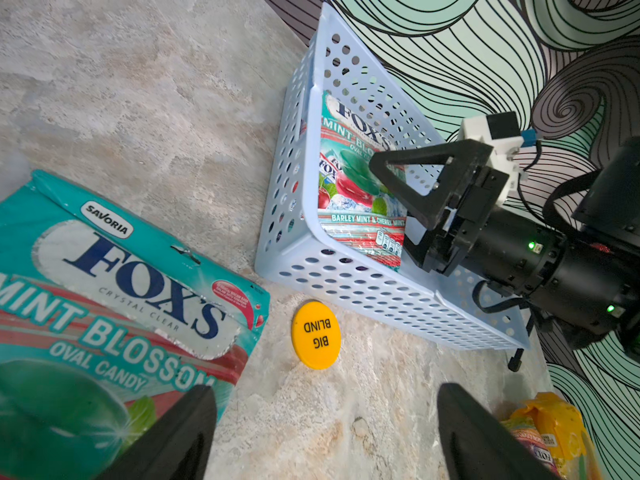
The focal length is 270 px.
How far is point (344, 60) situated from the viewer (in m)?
0.301

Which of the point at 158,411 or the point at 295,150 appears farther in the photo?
the point at 295,150

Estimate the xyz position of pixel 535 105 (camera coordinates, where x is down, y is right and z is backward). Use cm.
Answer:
(-21.6, 36.9, -45.5)

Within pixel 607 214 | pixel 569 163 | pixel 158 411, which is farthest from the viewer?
pixel 569 163

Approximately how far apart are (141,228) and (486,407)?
0.457 metres

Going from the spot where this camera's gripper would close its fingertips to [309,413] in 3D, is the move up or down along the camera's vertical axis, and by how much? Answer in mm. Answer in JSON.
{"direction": "down", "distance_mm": 65}

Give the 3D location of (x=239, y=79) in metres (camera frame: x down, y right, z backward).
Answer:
(-0.149, -0.080, -0.271)

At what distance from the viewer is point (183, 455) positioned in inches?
2.97

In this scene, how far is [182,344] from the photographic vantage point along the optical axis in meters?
0.139

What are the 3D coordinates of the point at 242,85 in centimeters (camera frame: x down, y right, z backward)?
(-14.3, -7.7, -27.0)

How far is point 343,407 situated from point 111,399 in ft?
0.521

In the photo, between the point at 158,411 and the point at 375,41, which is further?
the point at 375,41

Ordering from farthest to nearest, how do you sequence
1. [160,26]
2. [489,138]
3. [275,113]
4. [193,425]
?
[275,113]
[489,138]
[160,26]
[193,425]

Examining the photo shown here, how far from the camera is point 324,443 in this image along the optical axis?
19.2cm

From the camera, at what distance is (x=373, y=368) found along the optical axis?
250mm

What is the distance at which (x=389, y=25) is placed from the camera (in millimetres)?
393

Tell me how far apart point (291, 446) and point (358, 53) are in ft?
1.134

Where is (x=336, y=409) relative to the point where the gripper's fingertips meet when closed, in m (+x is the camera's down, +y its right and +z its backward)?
(0.072, 0.011, -0.114)

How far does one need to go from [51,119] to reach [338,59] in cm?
26.0

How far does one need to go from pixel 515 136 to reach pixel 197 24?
1.040ft

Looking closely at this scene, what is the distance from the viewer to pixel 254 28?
0.320 metres

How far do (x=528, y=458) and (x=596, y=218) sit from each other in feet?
0.678

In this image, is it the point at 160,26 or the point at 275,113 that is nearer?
the point at 160,26

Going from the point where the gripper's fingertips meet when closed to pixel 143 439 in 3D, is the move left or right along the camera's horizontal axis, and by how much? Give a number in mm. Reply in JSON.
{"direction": "left", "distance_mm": 48}

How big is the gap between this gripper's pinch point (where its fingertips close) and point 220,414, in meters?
0.077

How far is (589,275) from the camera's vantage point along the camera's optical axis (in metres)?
0.191

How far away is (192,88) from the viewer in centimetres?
22.8
